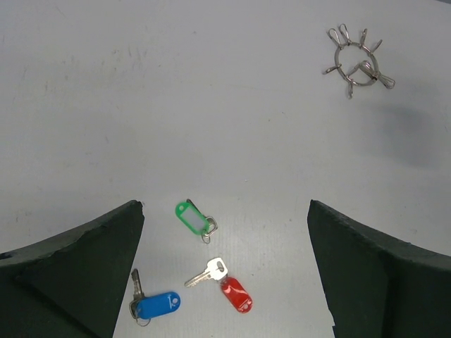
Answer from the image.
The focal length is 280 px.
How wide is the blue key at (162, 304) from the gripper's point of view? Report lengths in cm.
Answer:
Something like 2.2 centimetres.
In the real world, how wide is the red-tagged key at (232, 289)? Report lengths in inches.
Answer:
Close to 0.9 inches.
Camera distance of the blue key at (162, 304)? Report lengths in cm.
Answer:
The depth is 31.0 centimetres.
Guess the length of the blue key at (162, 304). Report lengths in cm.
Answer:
Best guess, 4.9 centimetres.
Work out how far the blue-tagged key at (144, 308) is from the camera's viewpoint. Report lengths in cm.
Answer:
It's roughly 30.4 centimetres from the lens.
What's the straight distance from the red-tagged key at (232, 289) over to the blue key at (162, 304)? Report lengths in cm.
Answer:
~8.3 centimetres
